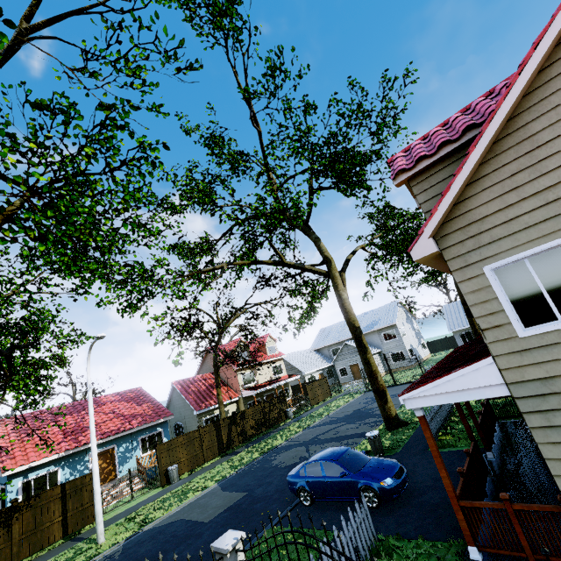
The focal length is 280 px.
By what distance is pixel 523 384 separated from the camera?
16.4 ft

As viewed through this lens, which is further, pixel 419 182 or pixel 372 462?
pixel 372 462

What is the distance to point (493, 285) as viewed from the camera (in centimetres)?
532

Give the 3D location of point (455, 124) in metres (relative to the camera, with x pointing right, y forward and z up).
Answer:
(4.07, 6.53, 3.64)

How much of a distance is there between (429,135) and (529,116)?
2366 millimetres

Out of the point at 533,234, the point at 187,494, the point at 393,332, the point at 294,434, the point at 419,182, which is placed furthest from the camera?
the point at 393,332

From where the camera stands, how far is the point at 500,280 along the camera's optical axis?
17.4 ft

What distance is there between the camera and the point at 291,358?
41.6m

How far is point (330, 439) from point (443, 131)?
17725mm

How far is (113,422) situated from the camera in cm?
2203

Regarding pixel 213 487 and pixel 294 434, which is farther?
pixel 294 434

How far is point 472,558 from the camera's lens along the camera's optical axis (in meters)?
5.41

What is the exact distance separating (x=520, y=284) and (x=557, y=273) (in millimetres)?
515

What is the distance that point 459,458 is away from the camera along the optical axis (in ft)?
33.7

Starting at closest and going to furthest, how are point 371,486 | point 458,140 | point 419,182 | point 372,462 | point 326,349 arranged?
point 458,140 → point 419,182 → point 371,486 → point 372,462 → point 326,349

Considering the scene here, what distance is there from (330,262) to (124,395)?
22.7 m

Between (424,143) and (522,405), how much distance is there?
20.3ft

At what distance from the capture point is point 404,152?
7809mm

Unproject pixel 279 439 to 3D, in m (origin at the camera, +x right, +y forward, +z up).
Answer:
(-0.10, 21.69, -12.30)

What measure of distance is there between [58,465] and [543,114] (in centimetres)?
2784

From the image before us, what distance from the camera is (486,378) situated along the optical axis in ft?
17.5

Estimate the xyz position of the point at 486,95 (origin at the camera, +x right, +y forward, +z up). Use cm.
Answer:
(490, 666, 440)

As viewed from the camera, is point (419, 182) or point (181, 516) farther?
point (181, 516)
